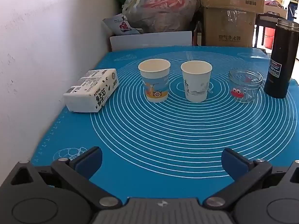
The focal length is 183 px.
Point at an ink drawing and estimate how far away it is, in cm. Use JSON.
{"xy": [196, 81], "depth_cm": 36.5}
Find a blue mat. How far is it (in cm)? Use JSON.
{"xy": [175, 131], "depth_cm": 33.3}
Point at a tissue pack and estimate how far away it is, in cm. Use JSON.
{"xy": [91, 90], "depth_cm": 36.5}
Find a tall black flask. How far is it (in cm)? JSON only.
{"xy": [282, 57], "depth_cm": 34.1}
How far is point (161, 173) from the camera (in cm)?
26.0
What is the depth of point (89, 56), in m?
0.581
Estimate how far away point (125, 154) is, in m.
0.294
